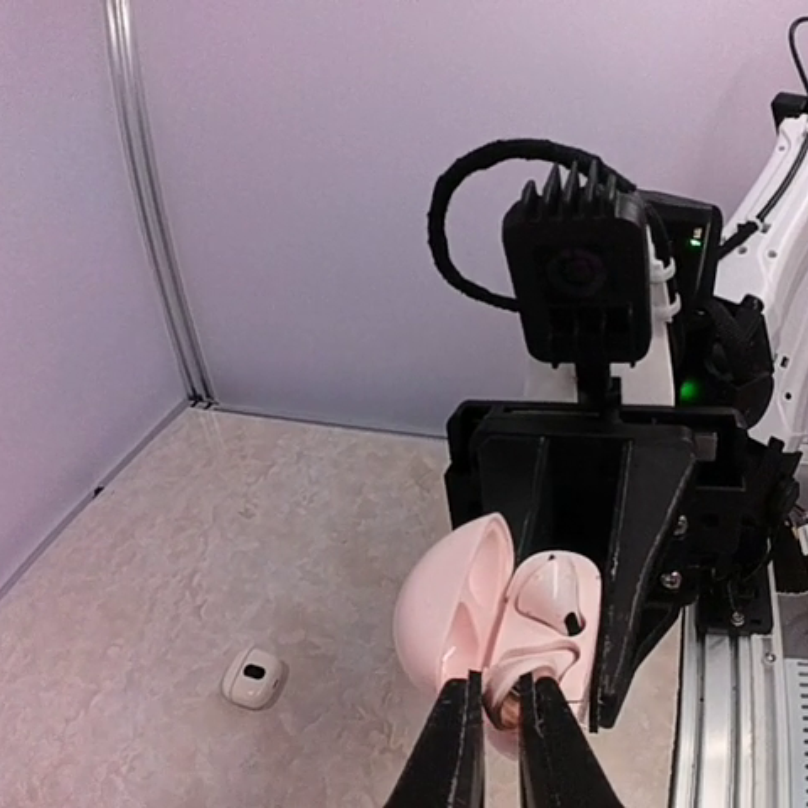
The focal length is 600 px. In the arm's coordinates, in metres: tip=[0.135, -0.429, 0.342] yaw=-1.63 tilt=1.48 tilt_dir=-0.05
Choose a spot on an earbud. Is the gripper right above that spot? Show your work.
Earbud: at (547, 598)
Going straight down, the gripper lands at: (500, 714)
Offset right in the picture ≈ 0.010 m
Offset up in the picture ≈ 0.027 m
Picture right, in the arm's axes = (cos(yaw), sin(yaw)) = (cos(-1.63), sin(-1.63)) = (-0.059, -0.998)
Picture up, in the arm's axes = (-sin(yaw), cos(yaw)) = (0.998, -0.059)
Move = offset right · picture right + offset up · picture up = 0.010 · (-0.059, -0.998) + 0.027 · (0.998, -0.059) = (0.026, -0.012) m
Target = tip + move = (0.135, -0.429) + (0.026, -0.012) = (0.161, -0.441) m
Distance to move = √(0.026² + (-0.012)²) = 0.029 m
Lined up (within 0.02 m)? 0.029 ≥ 0.02, so no
